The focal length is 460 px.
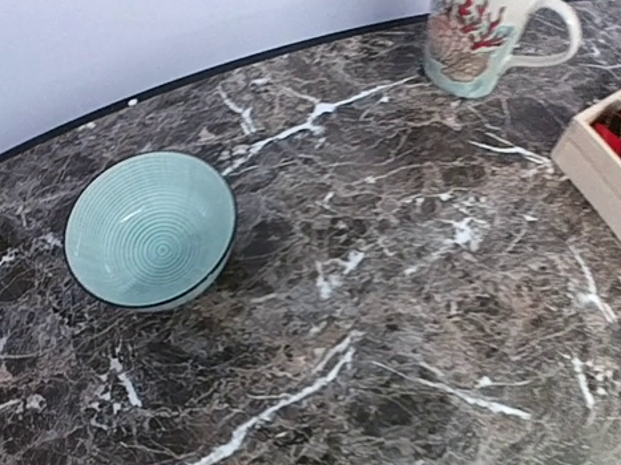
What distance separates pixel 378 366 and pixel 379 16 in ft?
1.252

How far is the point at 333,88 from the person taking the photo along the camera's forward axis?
40.7cm

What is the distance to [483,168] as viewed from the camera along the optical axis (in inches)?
14.47

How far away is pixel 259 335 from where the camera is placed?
0.292 meters

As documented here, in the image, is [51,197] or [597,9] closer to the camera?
[51,197]

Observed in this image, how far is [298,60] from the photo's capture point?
428mm

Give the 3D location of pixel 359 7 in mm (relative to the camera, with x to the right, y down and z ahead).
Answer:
(57, -243, 452)

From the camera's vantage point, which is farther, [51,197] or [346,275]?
[51,197]

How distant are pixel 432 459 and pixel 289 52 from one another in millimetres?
382

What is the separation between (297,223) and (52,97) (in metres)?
0.271

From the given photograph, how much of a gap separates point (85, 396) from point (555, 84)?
52.4cm

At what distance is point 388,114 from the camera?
0.393 m

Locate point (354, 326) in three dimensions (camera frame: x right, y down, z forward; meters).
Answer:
(0.029, 0.062, 0.297)

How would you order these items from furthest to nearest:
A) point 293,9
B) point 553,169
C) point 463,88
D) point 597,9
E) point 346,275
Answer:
point 597,9 > point 293,9 > point 463,88 > point 553,169 > point 346,275

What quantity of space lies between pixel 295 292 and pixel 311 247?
0.036m

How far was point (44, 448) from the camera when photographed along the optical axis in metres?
0.244

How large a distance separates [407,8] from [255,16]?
0.184 m

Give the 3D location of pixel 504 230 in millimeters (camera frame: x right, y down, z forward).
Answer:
(153, -3, 338)

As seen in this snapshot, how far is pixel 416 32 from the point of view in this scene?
0.459 m

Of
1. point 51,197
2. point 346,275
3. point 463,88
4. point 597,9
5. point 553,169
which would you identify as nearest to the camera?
point 346,275

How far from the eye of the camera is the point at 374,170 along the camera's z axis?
1.185 feet

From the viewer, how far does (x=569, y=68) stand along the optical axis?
0.449 metres

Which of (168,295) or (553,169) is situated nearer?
(168,295)
